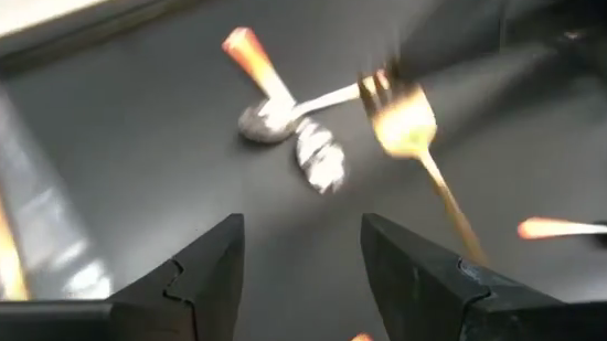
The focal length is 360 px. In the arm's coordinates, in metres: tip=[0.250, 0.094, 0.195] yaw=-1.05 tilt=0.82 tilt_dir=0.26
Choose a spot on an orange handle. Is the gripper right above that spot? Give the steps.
Orange handle: pixel (242, 46)
Where the gripper would land: (218, 294)
Error right in the image ≈ 0.007 m
Error up in the image ≈ 0.248 m
Image right, in the arm's axes = (cos(yaw), sin(yaw)) = (cos(-1.05), sin(-1.05)) = (0.498, -0.867)
Image up, in the arm's axes = (-sin(yaw), cos(yaw)) = (0.867, 0.498)
Move = error right × image right + error up × image up = 0.007 × (0.498, -0.867) + 0.248 × (0.867, 0.498) = (0.219, 0.117) m
New position = tip + move = (0.250, 0.094) + (0.219, 0.117) = (0.469, 0.211) m
Distance to move = √(0.219² + 0.117²) = 0.248 m
Lined up (within 0.02 m)? 0.248 ≥ 0.02, so no
